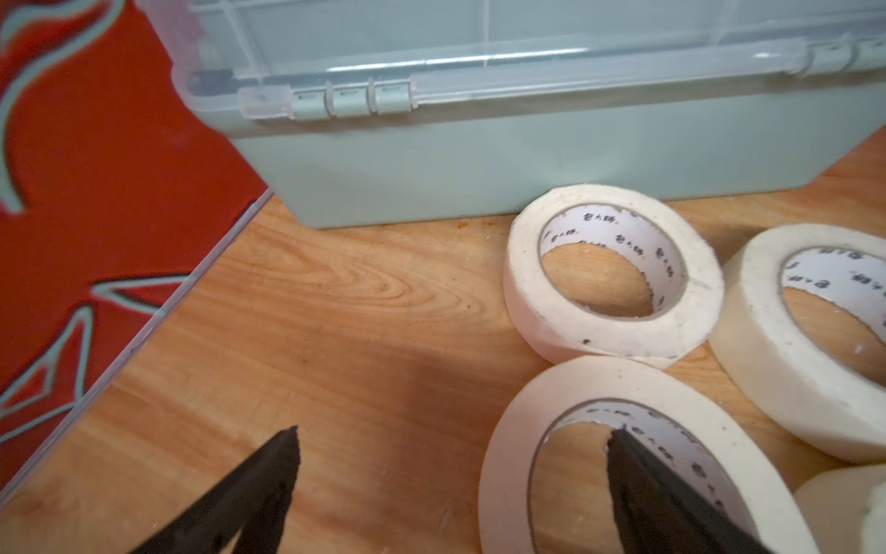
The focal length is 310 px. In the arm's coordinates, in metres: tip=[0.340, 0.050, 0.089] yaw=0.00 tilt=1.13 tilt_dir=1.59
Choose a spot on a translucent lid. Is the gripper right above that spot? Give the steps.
Translucent lid: at (480, 37)
Spot straight below the gripper: (456, 475)
Error right in the picture ≈ 0.020 m
Error up in the picture ≈ 0.142 m
Picture right, in the arm's axes = (cos(yaw), sin(yaw)) = (cos(0.00), sin(0.00)) = (1.000, 0.000)
Picture up, in the arm's axes = (-sin(yaw), cos(yaw)) = (0.000, 1.000)
Move = error right × picture right + error up × picture up = 0.020 × (1.000, 0.000) + 0.142 × (0.000, 1.000) = (0.020, 0.142) m
Target = tip + move = (0.340, 0.050) + (0.020, 0.142) = (0.360, 0.192) m
Distance to move = √(0.020² + 0.142²) = 0.143 m
Lined up (within 0.02 m)? 0.143 ≥ 0.02, so no
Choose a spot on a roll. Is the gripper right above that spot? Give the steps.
Roll: at (536, 432)
Spot straight below the gripper: (456, 475)
Error right in the picture ≈ 0.036 m
Error up in the picture ≈ 0.011 m
Picture right, in the arm's axes = (cos(yaw), sin(yaw)) = (cos(0.00), sin(0.00)) = (1.000, 0.000)
Picture up, in the arm's axes = (-sin(yaw), cos(yaw)) = (0.000, 1.000)
Move = error right × picture right + error up × picture up = 0.036 × (1.000, 0.000) + 0.011 × (0.000, 1.000) = (0.036, 0.011) m
Target = tip + move = (0.340, 0.050) + (0.036, 0.011) = (0.376, 0.061) m
Distance to move = √(0.036² + 0.011²) = 0.038 m
Lined up (within 0.02 m)? 0.038 ≥ 0.02, so no
